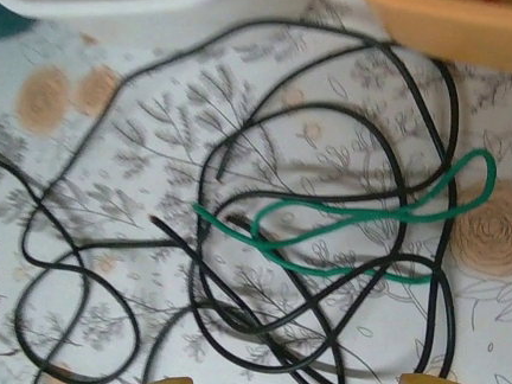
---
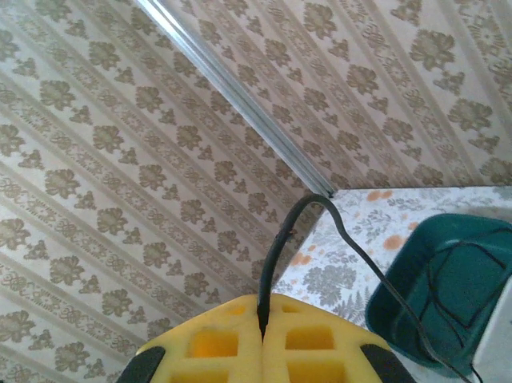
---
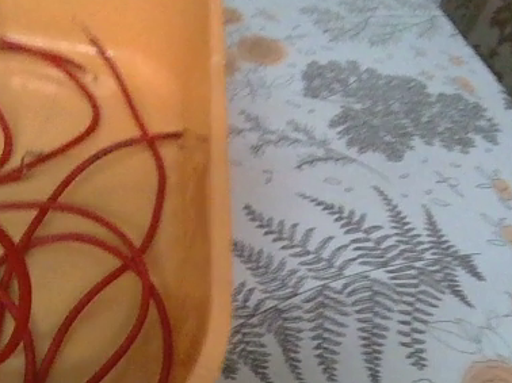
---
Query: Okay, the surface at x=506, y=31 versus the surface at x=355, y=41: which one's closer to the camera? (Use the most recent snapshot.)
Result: the surface at x=355, y=41
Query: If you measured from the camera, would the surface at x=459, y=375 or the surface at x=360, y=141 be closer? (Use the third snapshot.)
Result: the surface at x=459, y=375
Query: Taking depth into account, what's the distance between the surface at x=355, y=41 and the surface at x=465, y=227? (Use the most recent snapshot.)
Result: 16.1 centimeters
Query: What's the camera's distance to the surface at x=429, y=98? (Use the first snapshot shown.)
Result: 19.7 centimeters
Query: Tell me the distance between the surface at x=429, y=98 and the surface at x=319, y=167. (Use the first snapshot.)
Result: 5.7 centimeters
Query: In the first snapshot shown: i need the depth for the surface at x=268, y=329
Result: 20.2 centimeters
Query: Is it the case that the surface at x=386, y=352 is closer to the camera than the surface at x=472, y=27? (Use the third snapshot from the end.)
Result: no
